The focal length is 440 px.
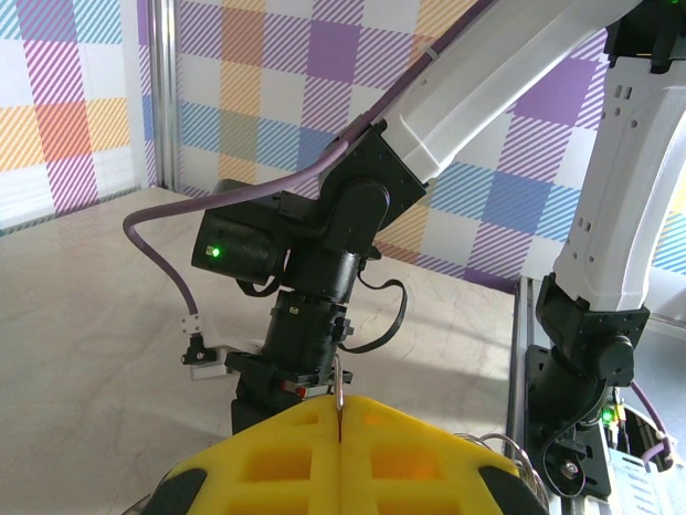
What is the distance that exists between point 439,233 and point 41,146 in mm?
664

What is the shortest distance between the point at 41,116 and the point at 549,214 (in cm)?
80.8

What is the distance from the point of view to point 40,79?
0.634 m

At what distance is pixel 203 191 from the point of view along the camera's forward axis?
0.933 m

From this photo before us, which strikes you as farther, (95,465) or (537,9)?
(95,465)

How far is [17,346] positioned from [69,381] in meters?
0.081

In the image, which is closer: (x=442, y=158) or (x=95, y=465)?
(x=442, y=158)

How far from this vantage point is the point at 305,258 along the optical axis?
0.314 metres

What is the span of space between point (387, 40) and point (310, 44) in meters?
0.134

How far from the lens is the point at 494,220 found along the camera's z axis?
2.398 feet

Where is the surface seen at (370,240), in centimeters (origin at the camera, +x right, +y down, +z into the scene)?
(1.9, -1.2, 30.5)

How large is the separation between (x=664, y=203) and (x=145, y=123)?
33.53 inches

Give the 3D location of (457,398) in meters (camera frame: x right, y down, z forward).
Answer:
(0.121, 0.149, 0.459)

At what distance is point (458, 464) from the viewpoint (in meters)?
0.064

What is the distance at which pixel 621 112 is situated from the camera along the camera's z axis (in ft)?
1.058

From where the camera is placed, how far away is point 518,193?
70.2cm

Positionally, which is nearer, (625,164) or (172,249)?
(625,164)

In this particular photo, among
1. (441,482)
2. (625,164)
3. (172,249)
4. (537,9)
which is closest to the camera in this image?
(441,482)

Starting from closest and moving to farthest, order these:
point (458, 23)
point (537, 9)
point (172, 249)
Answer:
point (537, 9), point (458, 23), point (172, 249)

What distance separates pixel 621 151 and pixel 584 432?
273 mm

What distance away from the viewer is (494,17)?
267mm

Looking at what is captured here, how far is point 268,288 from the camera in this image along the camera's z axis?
334 mm

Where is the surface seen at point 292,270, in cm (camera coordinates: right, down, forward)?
(-3.7, 0.9, 32.0)
